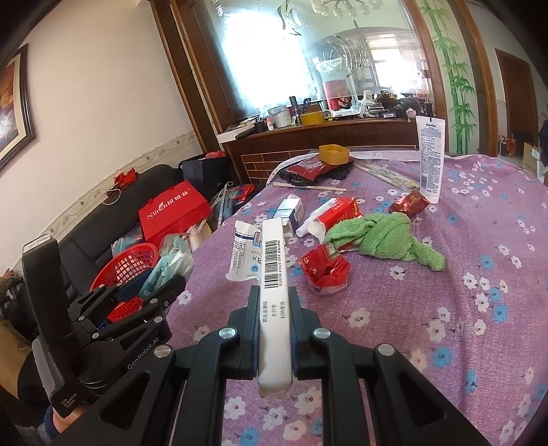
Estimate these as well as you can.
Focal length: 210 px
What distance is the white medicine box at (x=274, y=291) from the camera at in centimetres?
10.5
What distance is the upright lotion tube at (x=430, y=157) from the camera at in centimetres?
27.0
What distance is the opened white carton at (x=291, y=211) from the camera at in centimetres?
35.0
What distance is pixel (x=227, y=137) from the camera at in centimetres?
112.8
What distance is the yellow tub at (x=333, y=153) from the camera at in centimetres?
44.9
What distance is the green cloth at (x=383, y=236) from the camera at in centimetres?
22.1
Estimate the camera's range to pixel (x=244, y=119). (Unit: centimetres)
122.5
